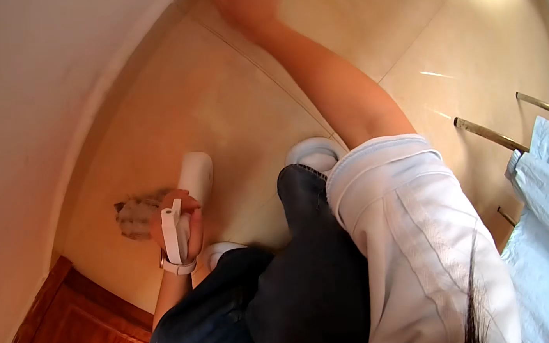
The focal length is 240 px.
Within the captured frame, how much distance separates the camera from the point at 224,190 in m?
0.49

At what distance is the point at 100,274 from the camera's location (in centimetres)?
53.2

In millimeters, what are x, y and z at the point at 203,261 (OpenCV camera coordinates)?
(-165, 216, 521)

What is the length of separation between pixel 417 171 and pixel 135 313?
835 millimetres

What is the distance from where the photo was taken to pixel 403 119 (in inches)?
8.23

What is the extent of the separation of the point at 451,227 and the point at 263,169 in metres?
0.40

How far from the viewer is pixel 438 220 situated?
13.1 cm

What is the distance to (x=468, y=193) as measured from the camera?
0.57 meters

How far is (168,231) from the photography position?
235 millimetres

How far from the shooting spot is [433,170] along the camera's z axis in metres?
0.16

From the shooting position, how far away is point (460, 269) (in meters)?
0.10

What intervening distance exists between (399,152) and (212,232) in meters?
0.45

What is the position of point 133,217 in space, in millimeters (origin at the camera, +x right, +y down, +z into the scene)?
(-287, 95, 422)

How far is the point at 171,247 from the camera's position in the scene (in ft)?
0.80

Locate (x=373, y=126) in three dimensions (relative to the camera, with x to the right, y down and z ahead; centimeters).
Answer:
(9.7, -4.4, 21.7)
